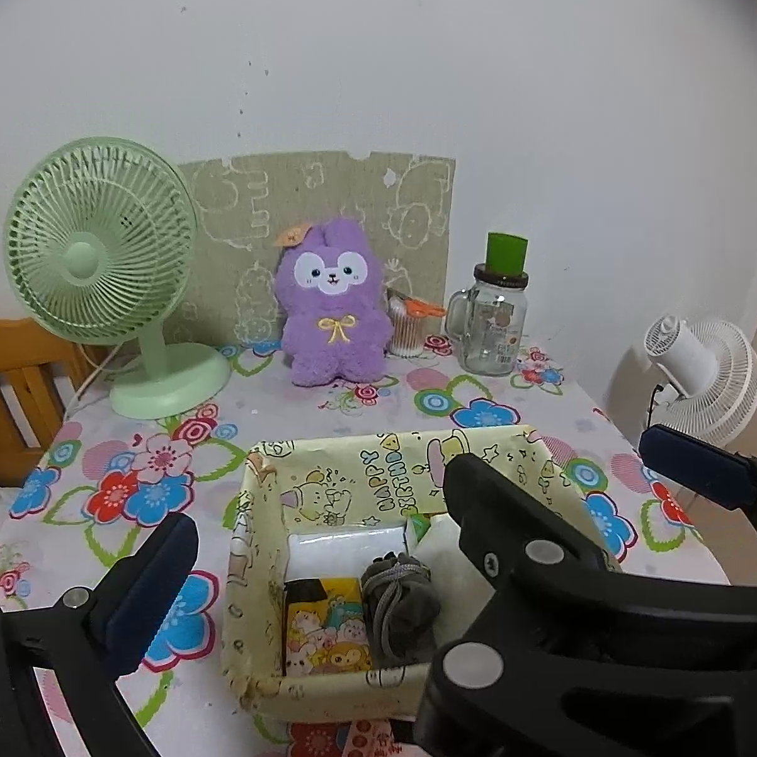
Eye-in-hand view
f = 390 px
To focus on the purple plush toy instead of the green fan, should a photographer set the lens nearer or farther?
farther
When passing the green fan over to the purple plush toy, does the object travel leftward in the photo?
no
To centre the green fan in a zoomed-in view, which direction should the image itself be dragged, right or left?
right
